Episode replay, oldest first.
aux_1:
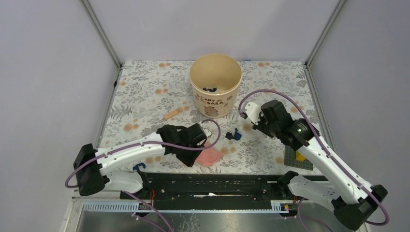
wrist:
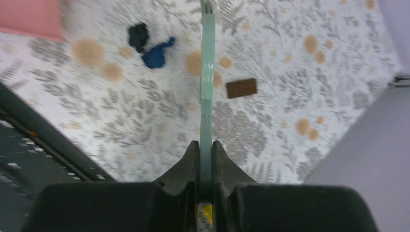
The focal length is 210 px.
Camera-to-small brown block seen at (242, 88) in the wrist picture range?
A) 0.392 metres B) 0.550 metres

A

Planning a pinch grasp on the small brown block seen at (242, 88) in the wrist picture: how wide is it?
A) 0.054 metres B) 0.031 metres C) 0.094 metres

B

